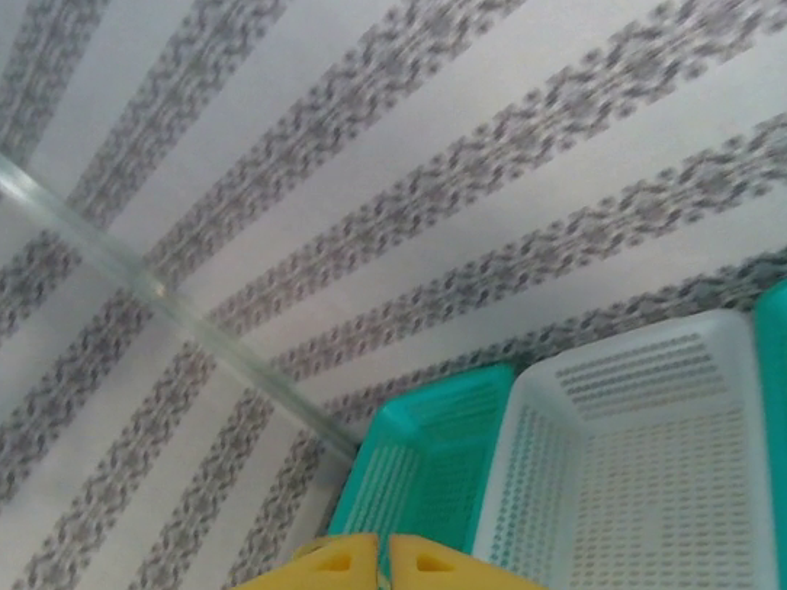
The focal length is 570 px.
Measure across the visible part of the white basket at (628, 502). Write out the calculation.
True size ≈ 26.4 cm
Opposite edges: (480, 523), (769, 498)
Size in the image = √((769 - 480)² + (523 - 498)²) = 290 px
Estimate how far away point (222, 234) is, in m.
0.81
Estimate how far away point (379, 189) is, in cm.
66.5
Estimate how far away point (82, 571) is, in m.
0.78
